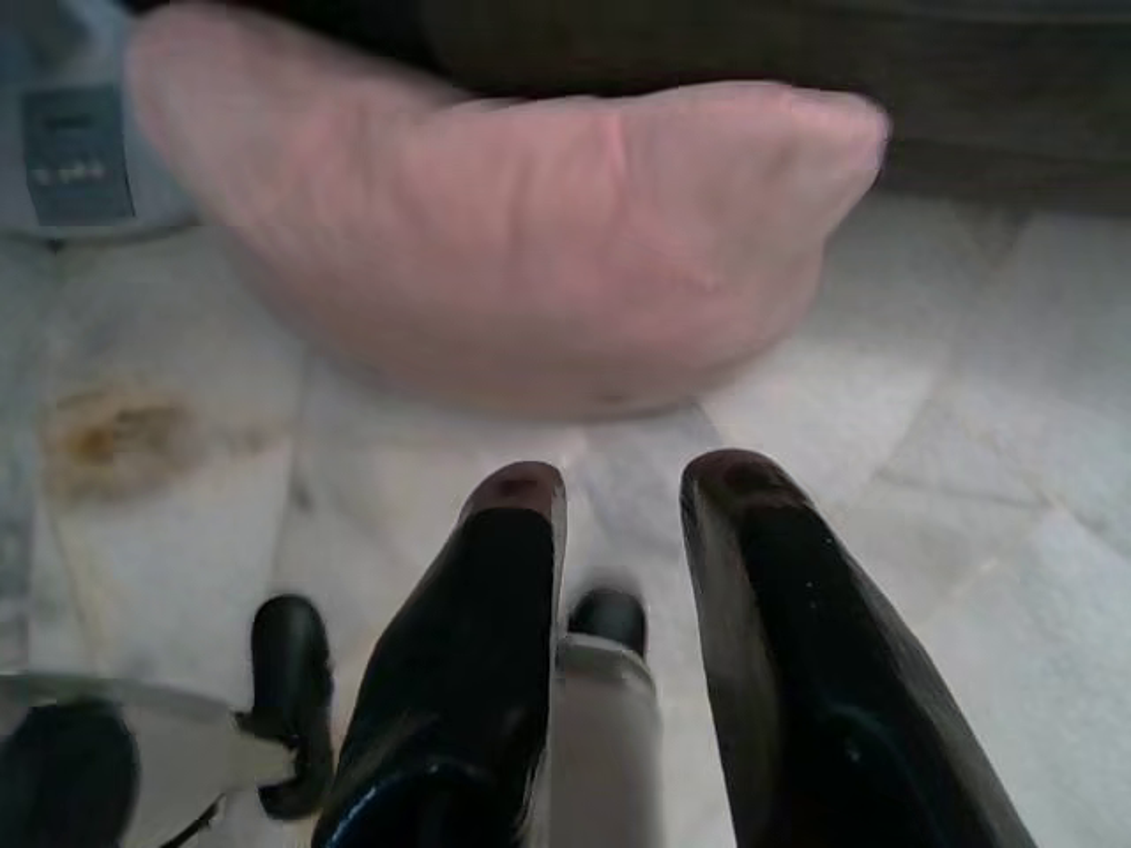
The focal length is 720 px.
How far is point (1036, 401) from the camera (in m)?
0.632
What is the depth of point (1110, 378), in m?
0.631
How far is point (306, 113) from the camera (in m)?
0.371
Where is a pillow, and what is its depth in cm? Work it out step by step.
Location: (575, 255)
Edges: (185, 183), (817, 272)
Span in the image = √((817 − 185)² + (272 − 183)²) = 638 px
Real span ≈ 36.0 cm
Depth = focal length × real span / span in the image = 720 × 36.0 / 638 = 40.6 cm
